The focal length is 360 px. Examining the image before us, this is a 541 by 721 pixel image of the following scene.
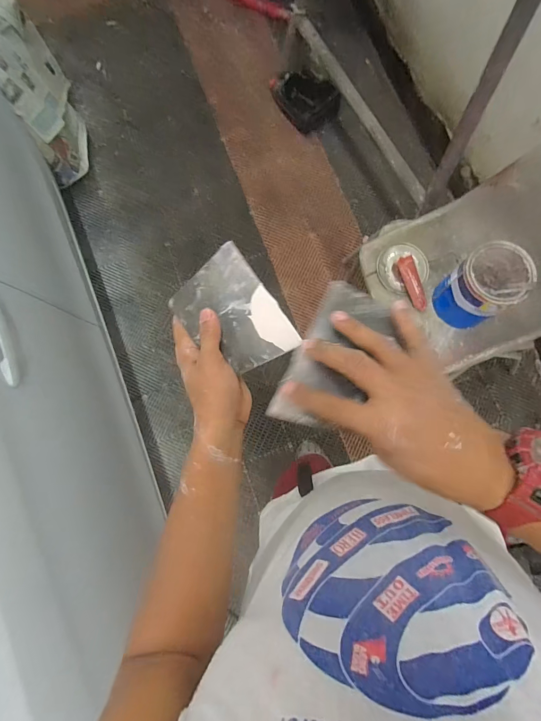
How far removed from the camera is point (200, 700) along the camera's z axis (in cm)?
23.1

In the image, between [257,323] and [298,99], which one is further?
[298,99]

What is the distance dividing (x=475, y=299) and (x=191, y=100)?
1612mm

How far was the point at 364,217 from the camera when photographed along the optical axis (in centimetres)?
156.8

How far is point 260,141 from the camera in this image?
165.8cm

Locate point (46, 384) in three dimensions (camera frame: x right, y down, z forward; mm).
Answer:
(-507, 54, 816)

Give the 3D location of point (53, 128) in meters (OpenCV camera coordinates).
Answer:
(-0.809, -0.863, 1.344)

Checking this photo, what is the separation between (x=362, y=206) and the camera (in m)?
1.573

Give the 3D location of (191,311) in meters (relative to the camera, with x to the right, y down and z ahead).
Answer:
(-0.090, -0.056, 0.412)

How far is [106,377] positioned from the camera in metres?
1.101

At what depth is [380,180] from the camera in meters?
1.605

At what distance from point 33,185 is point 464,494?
4.375ft

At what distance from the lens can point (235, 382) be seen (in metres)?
0.377

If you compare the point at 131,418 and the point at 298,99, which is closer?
the point at 131,418

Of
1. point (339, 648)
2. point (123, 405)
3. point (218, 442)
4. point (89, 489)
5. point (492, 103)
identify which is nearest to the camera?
point (339, 648)

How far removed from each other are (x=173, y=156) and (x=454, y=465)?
186.5cm

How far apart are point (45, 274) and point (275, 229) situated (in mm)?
952

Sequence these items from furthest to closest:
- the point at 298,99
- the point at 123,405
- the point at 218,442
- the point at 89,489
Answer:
1. the point at 298,99
2. the point at 123,405
3. the point at 89,489
4. the point at 218,442

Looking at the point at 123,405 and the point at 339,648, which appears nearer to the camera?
the point at 339,648

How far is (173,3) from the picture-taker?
174.4 cm

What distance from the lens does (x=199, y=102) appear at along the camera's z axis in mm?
1700

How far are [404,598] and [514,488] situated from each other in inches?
4.47

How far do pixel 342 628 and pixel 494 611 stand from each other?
0.100m
